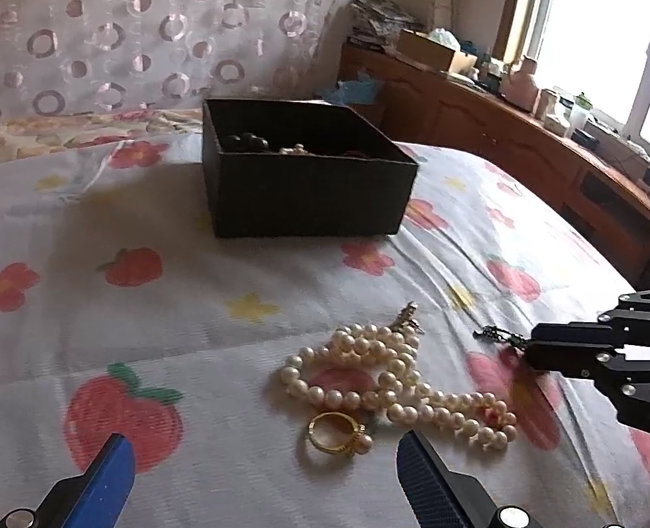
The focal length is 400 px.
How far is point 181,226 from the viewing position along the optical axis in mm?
245

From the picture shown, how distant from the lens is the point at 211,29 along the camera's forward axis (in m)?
1.732

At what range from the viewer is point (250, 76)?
1.979 meters

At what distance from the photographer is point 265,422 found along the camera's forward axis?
14.9 cm

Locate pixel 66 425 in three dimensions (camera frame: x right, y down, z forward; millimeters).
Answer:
(-101, 61, 124)

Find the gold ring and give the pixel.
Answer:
(334,432)

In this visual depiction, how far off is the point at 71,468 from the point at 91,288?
103 millimetres

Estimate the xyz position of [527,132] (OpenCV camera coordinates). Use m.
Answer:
(0.763, -0.511, 1.318)

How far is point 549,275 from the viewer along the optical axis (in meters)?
0.309

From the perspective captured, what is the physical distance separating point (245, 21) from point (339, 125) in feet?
6.157

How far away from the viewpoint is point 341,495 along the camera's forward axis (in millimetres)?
131

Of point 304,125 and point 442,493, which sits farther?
point 304,125

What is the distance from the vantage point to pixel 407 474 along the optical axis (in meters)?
0.100

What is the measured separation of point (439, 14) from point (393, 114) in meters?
0.696

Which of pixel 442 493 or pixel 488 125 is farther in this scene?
pixel 488 125

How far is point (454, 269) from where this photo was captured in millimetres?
273

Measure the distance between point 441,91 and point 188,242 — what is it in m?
1.705

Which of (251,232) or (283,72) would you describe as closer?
(251,232)
